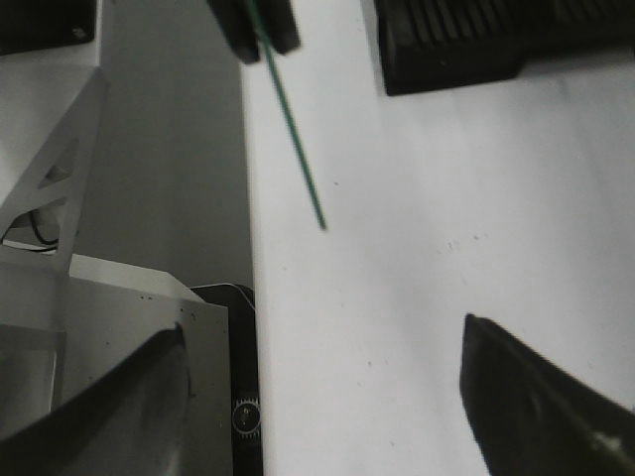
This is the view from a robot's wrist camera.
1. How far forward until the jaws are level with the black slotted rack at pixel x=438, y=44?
Roughly 25.2 cm.
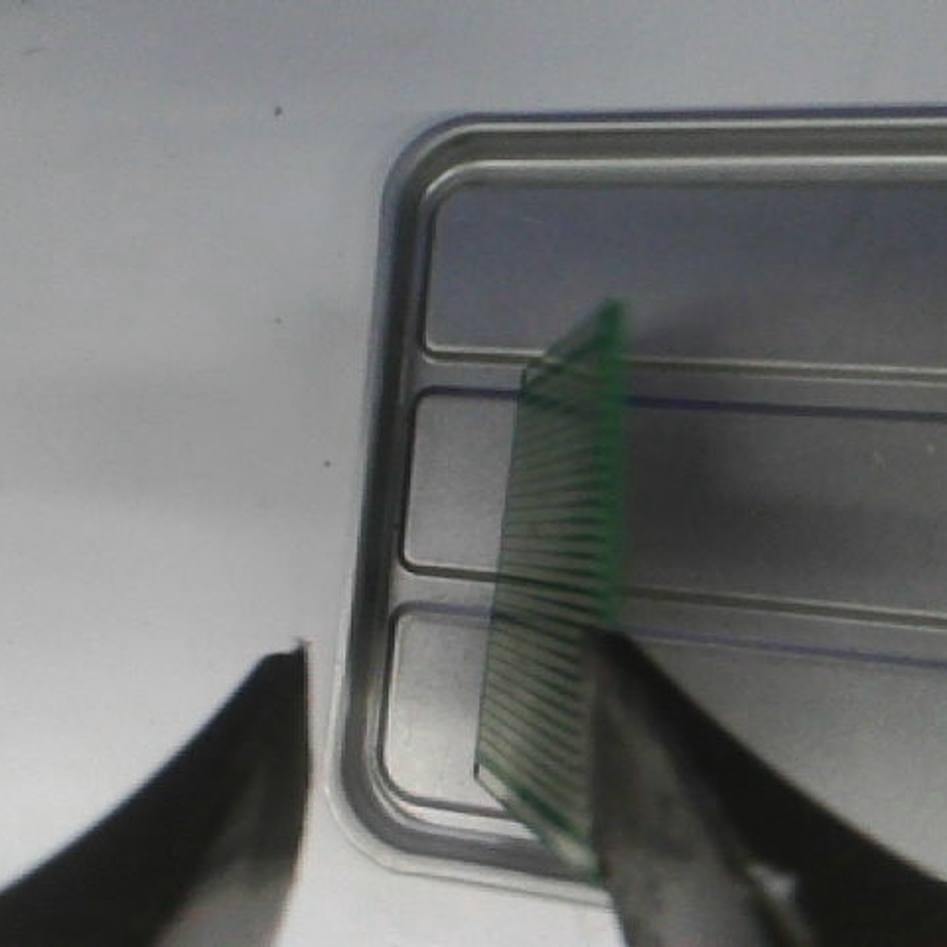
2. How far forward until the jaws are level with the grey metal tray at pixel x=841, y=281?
Roughly 9.1 cm.
